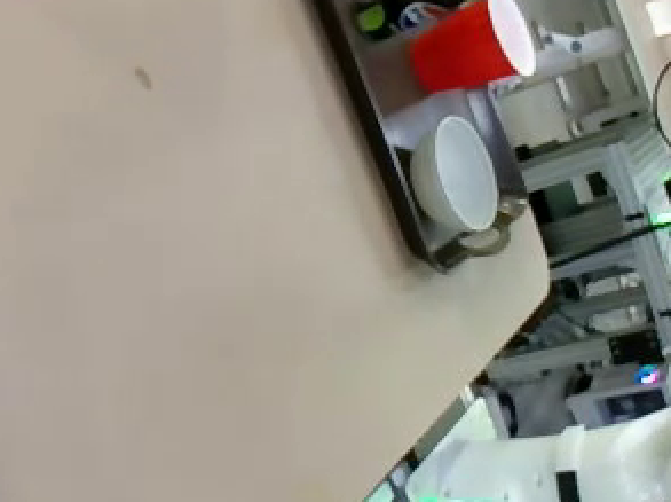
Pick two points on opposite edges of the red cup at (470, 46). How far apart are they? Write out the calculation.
Actual size ≈ 7.9 cm
Endpoints: (454, 14), (488, 82)
Size in the image = √((488 - 454)² + (82 - 14)²) = 76 px
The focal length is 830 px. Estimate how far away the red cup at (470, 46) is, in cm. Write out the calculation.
Depth = focal length × actual size / size in the image = 830 × 7.9 / 76 = 86.3 cm
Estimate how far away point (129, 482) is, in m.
0.523
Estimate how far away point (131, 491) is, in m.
0.524
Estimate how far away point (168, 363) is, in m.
0.577
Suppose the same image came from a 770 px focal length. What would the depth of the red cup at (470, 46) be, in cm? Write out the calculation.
Depth = focal length × actual size / size in the image = 770 × 7.9 / 76 = 80.0 cm
